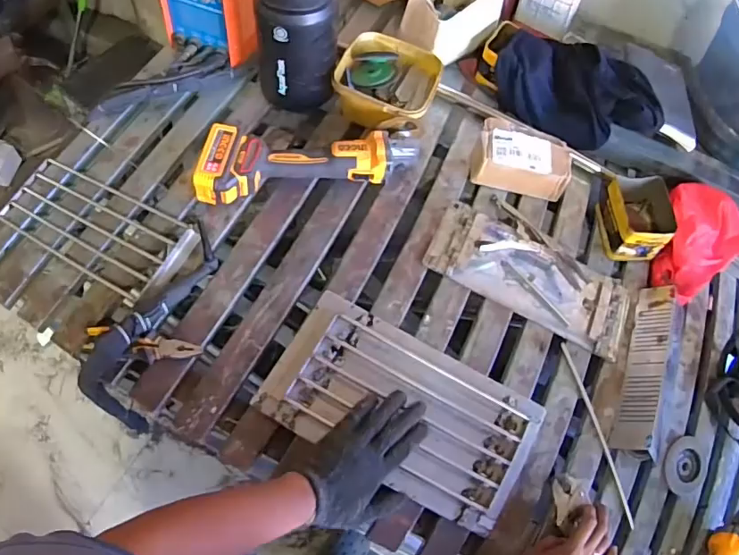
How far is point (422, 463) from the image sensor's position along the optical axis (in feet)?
2.310

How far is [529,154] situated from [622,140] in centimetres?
23.5

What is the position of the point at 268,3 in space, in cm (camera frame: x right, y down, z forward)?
(-14.1, -42.4, 77.1)

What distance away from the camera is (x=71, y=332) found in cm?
71.4

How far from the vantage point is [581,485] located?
727mm

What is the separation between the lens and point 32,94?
1.688 m

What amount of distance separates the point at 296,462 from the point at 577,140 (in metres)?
0.732

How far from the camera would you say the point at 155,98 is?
91.6 centimetres

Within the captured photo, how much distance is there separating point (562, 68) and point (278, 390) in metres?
0.780

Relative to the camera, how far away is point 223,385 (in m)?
0.725

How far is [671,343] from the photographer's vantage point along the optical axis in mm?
796

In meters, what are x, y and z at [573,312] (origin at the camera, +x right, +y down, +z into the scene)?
(0.337, 0.063, 0.854)

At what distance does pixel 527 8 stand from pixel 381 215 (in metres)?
0.624

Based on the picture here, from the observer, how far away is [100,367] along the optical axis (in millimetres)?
700

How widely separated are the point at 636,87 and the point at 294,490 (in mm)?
917

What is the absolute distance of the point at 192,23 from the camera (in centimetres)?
92.4

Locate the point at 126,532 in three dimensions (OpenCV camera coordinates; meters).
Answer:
(-0.198, 0.236, 0.421)
